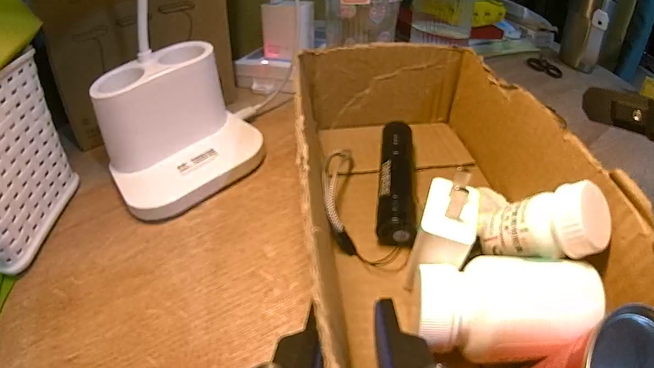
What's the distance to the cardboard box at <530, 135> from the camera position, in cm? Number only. 16.1
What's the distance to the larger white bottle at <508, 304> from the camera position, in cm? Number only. 10.3
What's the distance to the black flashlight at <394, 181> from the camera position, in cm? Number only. 17.4
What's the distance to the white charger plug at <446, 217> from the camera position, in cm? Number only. 12.7
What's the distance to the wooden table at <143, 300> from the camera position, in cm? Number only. 14.3
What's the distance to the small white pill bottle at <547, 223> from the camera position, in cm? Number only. 11.5
